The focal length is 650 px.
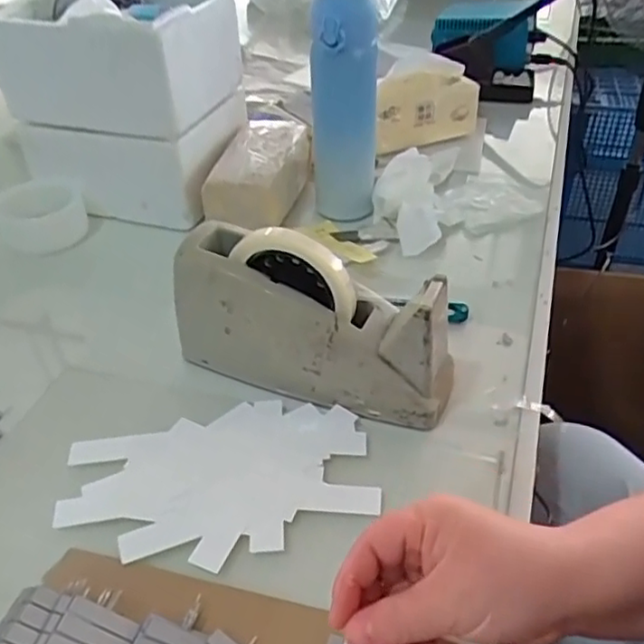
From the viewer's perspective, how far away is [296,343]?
1.549 ft

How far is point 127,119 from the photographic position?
2.118 ft

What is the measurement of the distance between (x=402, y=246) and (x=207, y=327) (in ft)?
0.767

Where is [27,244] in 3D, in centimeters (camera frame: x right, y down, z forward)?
(-29.6, -7.8, 65.1)

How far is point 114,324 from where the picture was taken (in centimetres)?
65.0

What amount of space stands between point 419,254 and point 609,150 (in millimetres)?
1284

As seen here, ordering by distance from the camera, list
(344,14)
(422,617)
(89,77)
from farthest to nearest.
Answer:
(89,77)
(344,14)
(422,617)

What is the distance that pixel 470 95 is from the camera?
0.795m

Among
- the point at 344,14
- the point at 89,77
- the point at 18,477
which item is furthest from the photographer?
the point at 89,77

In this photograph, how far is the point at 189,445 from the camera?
46.4 centimetres

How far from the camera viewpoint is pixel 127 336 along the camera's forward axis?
64.7 centimetres

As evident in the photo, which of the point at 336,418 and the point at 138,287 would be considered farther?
the point at 138,287

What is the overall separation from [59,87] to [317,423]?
1.427 ft

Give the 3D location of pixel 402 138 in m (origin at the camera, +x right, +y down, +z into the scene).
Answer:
(0.099, -0.226, 0.799)

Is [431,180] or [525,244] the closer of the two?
[525,244]

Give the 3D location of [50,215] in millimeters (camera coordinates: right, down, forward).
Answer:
(-280, -109, 667)

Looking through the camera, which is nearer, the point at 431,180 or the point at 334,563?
the point at 334,563

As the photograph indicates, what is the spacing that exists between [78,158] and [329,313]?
1.188 feet

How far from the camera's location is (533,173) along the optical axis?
1.115m

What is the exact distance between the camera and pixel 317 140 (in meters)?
0.699

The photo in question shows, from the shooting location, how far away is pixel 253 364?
0.501 m

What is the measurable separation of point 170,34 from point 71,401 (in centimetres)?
33.7

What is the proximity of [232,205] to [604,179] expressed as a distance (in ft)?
4.506
